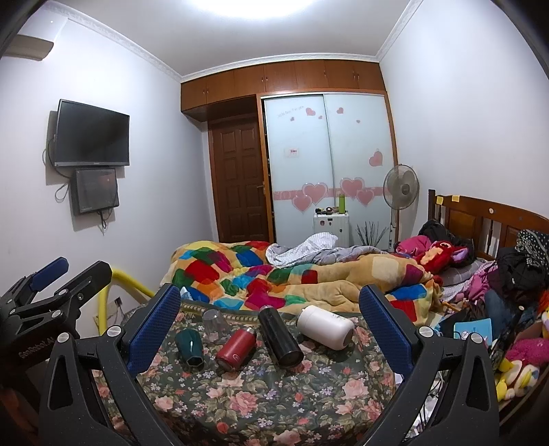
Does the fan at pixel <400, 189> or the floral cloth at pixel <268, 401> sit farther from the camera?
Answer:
the fan
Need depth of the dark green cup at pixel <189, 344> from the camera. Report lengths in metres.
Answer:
0.44 m
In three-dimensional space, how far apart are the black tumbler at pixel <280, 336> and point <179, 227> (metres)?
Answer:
2.15 m
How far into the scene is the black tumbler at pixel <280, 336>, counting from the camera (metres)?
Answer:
0.45 m
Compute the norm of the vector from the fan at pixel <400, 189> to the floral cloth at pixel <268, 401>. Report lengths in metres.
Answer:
1.90 m
